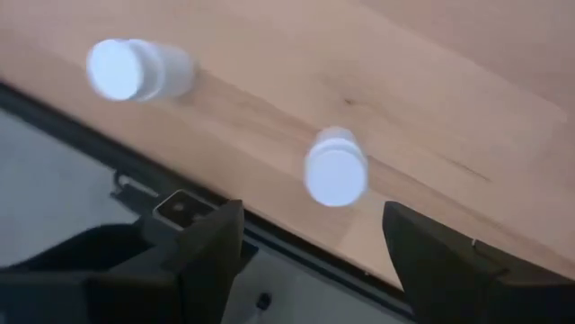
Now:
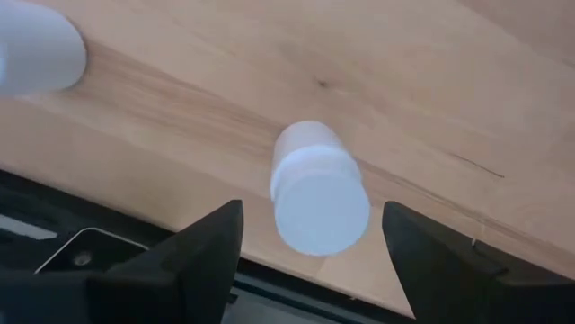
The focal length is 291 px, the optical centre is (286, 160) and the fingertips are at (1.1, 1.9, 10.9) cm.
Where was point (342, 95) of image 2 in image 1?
[364, 111]
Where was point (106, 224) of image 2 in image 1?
[191, 188]
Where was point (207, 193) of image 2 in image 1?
[258, 174]
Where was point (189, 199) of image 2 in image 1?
[245, 178]
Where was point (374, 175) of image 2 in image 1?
[382, 170]
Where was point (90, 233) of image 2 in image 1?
[181, 193]
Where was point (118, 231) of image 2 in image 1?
[197, 194]
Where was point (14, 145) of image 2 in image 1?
[141, 133]
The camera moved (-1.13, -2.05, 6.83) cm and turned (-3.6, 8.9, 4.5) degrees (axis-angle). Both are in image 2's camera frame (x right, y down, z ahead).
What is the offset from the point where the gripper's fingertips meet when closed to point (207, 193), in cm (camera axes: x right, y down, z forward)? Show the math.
Same point in image 1: (258, 174)
Lens distortion: small
Corrected for the turn = (258, 174) rotated by (3.6, -8.9, -4.5) degrees = (212, 160)
Disparity in y = 160 - 193 = -33 px
Pixels from centre = 160 - 160 = 0 px
Depth = (focal length * move down - pixels from centre * move ahead) / disparity = (291 * (-2.05) - 0 * 6.83) / (-33) = (-596.55 - 0) / (-33) = -596.55 / (-33) = 18.1 cm
Right of the camera = (x - centre x) * depth / focal length = (207 - 286) * 18.1 / 291 = -4.9 cm
Down from the camera = (y - centre y) * depth / focal length = (193 - 160) * 18.1 / 291 = 2.1 cm
From the fingertips = (right, down, depth) - fingertips = (-4.9, 2.1, 18.1) - (1.1, 1.9, 10.9) = (-6.0, 0.2, 7.2) cm
Would the fingertips close on that exact spot? no
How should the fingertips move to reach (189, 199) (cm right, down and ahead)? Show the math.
Same point in image 1: (245, 178)
Lens distortion: small
Corrected for the turn = (245, 178) rotated by (3.6, -8.9, -4.5) degrees = (199, 165)
Disparity in y = 165 - 199 = -34 px
Pixels from centre = 165 - 160 = 5 px
Depth = (focal length * move down - pixels from centre * move ahead) / disparity = (291 * (-2.05) - 5 * 6.83) / (-34) = (-596.55 - 34.15) / (-34) = -630.7 / (-34) = 18.6 cm
Right of the camera = (x - centre x) * depth / focal length = (189 - 286) * 18.6 / 291 = -6.2 cm
Down from the camera = (y - centre y) * depth / focal length = (199 - 160) * 18.6 / 291 = 2.5 cm
From the fingertips = (right, down, depth) - fingertips = (-6.2, 2.5, 18.6) - (1.1, 1.9, 10.9) = (-7.3, 0.6, 7.7) cm
Would the fingertips close on that exact spot? no
